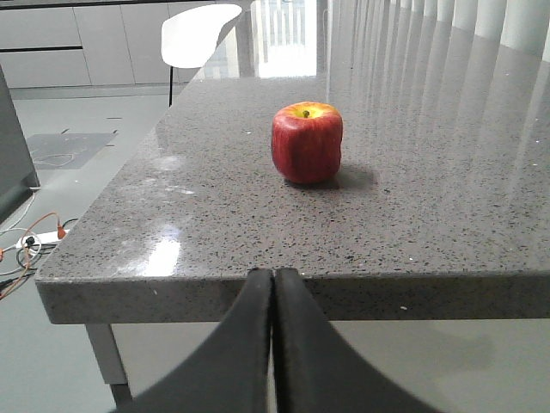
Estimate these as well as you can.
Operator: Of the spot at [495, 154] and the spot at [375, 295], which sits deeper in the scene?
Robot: the spot at [495, 154]
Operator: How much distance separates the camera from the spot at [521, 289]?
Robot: 27.5 cm
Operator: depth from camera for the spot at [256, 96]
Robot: 66.8 cm
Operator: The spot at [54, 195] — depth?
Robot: 226.2 cm
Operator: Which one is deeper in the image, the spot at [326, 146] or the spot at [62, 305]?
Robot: the spot at [326, 146]
